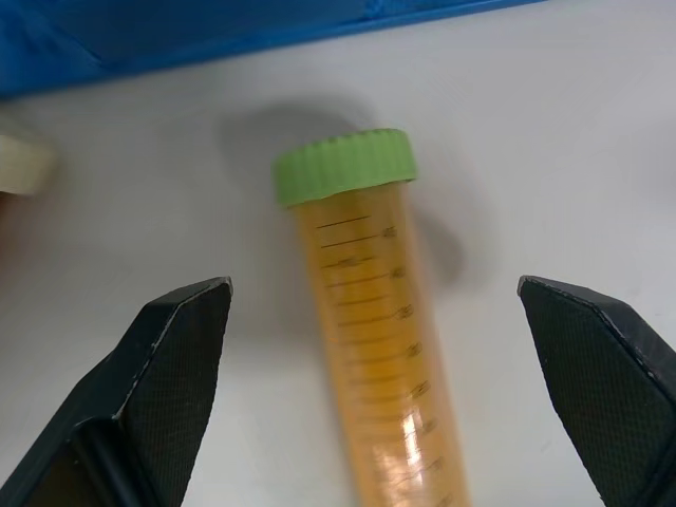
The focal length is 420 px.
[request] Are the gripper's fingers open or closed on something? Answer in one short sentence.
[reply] The gripper's fingers are open, with nothing held between them.
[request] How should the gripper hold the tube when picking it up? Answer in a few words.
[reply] Gently, around its sides.
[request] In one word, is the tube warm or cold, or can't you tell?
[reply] Unknown
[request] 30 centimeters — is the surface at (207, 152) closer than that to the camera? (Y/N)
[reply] Y
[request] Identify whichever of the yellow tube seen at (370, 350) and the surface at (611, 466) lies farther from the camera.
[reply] It's the yellow tube seen at (370, 350).
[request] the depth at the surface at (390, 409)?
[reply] Approximately 10.5 centimeters.
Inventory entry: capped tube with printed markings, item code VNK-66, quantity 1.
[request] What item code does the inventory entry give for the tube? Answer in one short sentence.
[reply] The item code is VNK-66.
